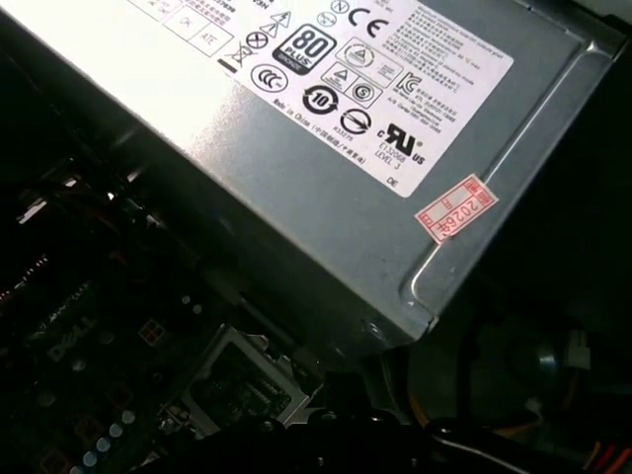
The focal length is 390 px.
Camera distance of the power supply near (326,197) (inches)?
2.7 inches
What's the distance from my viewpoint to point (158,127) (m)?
0.073 meters
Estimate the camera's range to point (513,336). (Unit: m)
0.215 meters
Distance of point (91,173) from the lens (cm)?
19.4 centimeters
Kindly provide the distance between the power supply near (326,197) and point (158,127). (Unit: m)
0.034 meters
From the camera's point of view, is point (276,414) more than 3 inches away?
yes
